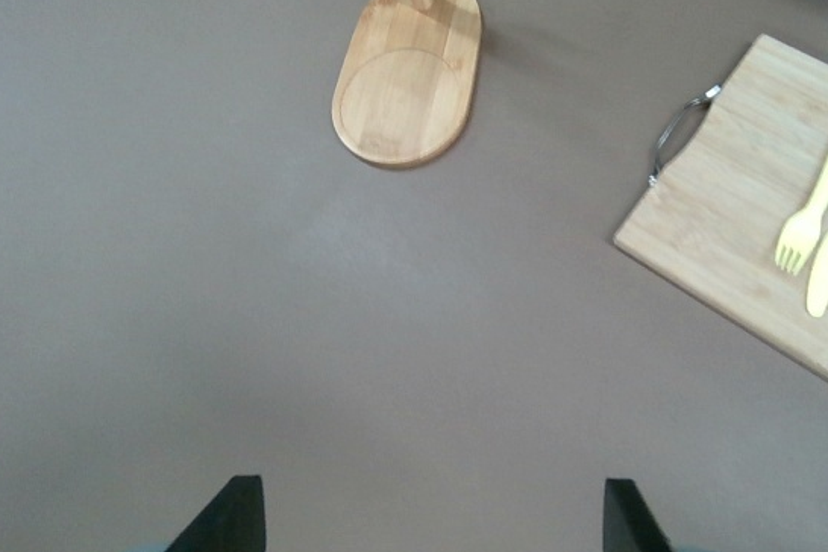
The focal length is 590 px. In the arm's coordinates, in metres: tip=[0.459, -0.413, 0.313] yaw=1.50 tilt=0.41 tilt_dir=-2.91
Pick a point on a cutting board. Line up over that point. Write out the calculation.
Cutting board: at (705, 226)
Spot straight below the gripper: (513, 488)
Gap right in the picture ≈ 0.169 m
Gap up in the picture ≈ 0.202 m
Picture right, in the arm's axes = (cos(yaw), sin(yaw)) = (cos(1.50), sin(1.50)) = (0.071, 0.997)
Picture up, in the arm's axes = (-sin(yaw), cos(yaw)) = (-0.997, 0.071)
Move = gap right · picture right + gap up · picture up = 0.169 · (0.071, 0.997) + 0.202 · (-0.997, 0.071) = (-0.189, 0.183) m
New position = tip + move = (0.459, -0.413) + (-0.189, 0.183) = (0.270, -0.230) m
Distance to move = √((-0.189)² + 0.183²) = 0.263 m
Lined up to begin with (within 0.02 m)? 0.263 ≥ 0.02, so no
